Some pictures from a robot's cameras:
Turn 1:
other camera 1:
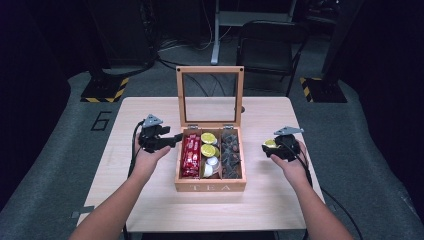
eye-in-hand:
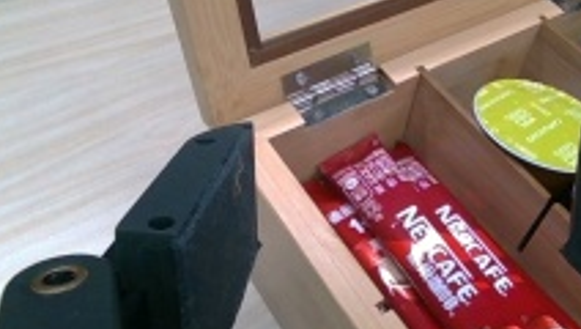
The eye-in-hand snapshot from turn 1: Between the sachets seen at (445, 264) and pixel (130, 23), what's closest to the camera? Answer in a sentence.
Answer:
Between the sachets seen at (445, 264) and pixel (130, 23), the one that comes first in depth is the sachets seen at (445, 264).
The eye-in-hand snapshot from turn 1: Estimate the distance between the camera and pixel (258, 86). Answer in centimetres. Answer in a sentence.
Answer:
From the lens, pixel (258, 86) is about 20.5 centimetres away.
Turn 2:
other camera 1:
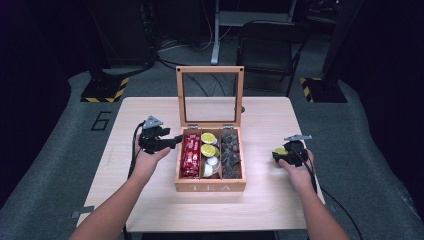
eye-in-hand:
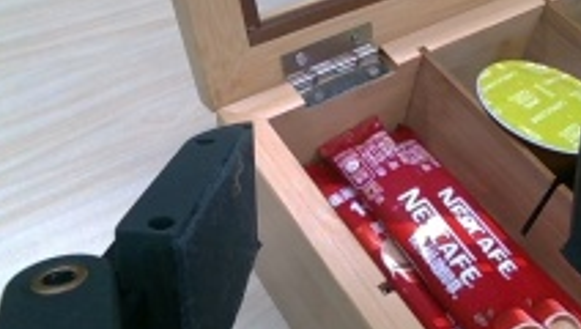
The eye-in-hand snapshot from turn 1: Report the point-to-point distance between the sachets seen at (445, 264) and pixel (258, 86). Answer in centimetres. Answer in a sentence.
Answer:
The Euclidean distance from the sachets seen at (445, 264) to pixel (258, 86) measures 8.6 centimetres.
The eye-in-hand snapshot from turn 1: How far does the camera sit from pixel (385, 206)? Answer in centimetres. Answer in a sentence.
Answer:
The photo places pixel (385, 206) at a depth of 20.9 centimetres.
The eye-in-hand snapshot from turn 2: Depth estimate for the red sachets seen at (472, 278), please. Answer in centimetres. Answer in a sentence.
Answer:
In camera coordinates, the red sachets seen at (472, 278) have a depth of 18.0 centimetres.
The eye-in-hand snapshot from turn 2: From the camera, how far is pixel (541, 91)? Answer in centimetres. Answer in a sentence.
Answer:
The camera is separated from pixel (541, 91) by 20.8 centimetres.
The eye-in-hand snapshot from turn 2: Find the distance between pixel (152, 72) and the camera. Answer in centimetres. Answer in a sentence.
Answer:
The distance from the camera to pixel (152, 72) is 31.0 centimetres.
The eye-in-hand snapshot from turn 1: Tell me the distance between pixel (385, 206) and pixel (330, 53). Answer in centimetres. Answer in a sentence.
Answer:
The distance from pixel (385, 206) to pixel (330, 53) is 5.8 centimetres.
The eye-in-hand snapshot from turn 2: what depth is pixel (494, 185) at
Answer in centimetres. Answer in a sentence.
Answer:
Pixel (494, 185) appears at a camera distance of 20.8 centimetres.
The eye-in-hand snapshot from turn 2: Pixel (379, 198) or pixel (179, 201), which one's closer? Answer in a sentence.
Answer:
Out of pixel (179, 201) and pixel (379, 198), closest to the camera is pixel (179, 201).
